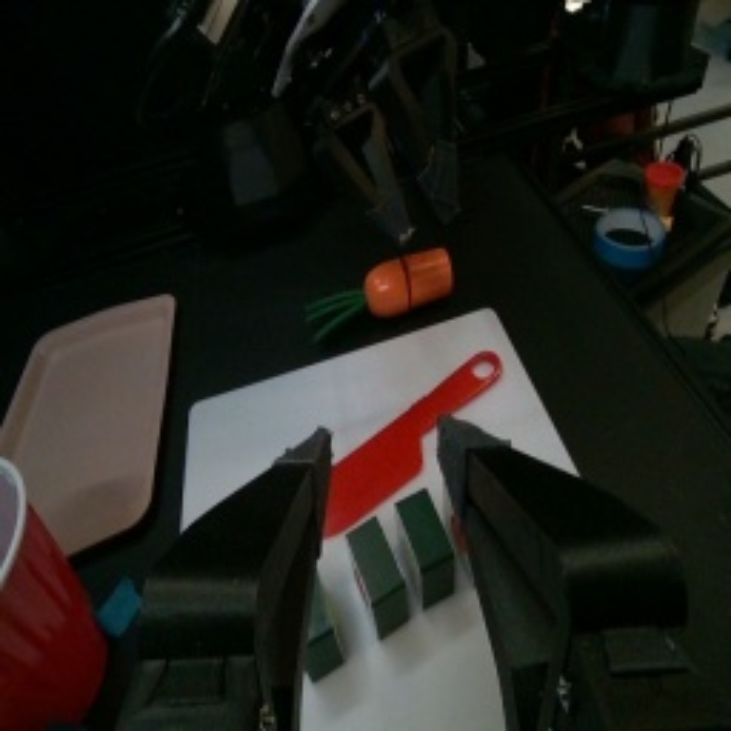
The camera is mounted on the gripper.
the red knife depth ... 311 mm
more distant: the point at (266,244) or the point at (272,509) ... The point at (266,244)
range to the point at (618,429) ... 303 mm
